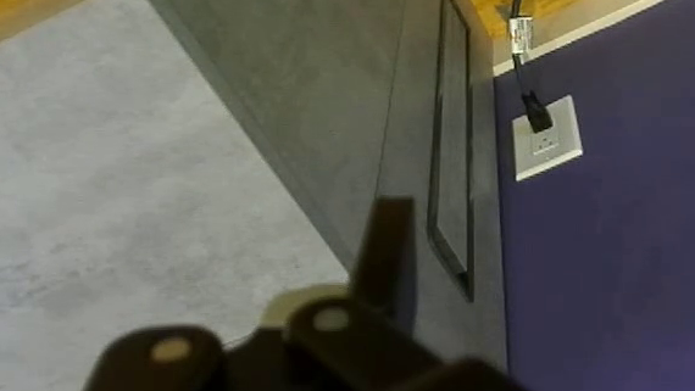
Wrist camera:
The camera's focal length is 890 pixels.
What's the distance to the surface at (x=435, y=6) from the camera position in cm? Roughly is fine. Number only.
99
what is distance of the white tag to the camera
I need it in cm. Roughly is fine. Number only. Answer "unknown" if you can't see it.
98
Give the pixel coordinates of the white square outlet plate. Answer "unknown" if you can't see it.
(x=568, y=144)
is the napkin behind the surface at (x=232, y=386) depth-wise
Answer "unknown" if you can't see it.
unknown
